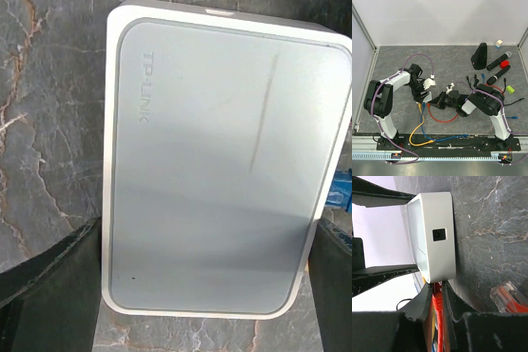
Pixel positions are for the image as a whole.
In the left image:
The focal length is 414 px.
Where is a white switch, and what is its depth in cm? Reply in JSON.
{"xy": [224, 164], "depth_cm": 12.2}
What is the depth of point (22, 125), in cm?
13.2
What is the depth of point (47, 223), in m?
0.150
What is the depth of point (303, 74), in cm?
11.1
